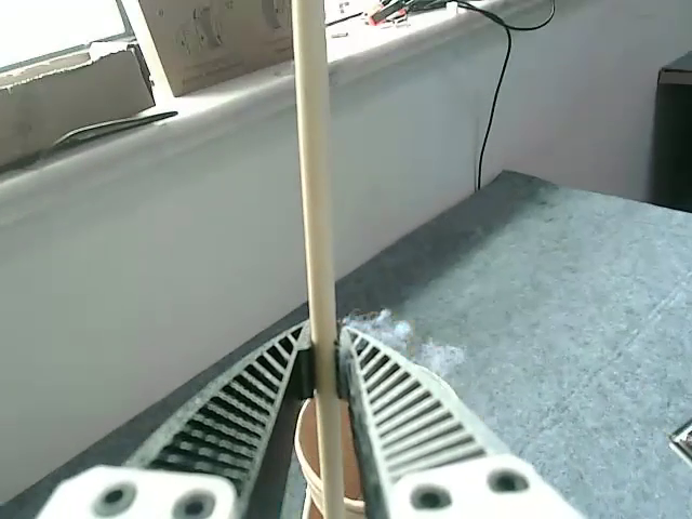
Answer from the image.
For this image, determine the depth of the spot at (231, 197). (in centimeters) 48.6 centimeters
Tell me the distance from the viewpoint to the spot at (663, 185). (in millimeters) 1282 millimeters
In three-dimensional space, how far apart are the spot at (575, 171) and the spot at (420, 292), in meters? 0.554 meters
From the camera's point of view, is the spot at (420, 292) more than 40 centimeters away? yes
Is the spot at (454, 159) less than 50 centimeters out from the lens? no
